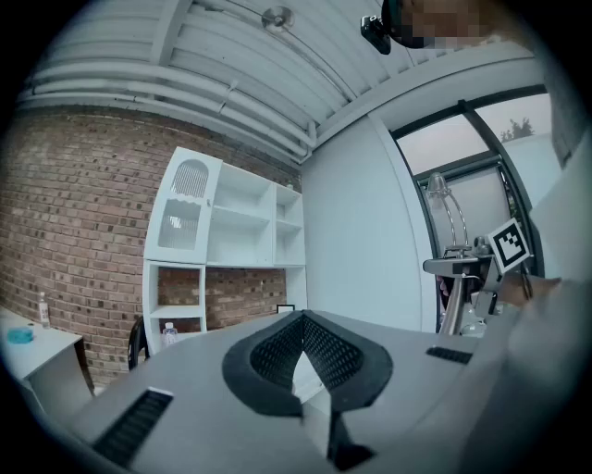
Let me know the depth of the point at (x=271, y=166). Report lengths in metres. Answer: I'd say 1.458 m.
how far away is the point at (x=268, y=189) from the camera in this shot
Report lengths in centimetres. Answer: Around 104.9 cm.
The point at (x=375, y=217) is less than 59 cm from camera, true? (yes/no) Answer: no
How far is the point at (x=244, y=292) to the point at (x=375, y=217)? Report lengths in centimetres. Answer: About 117.6 cm.
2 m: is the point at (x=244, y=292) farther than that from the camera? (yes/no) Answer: no
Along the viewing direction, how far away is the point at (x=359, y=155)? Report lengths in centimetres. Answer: Roughly 115.1 cm from the viewpoint.
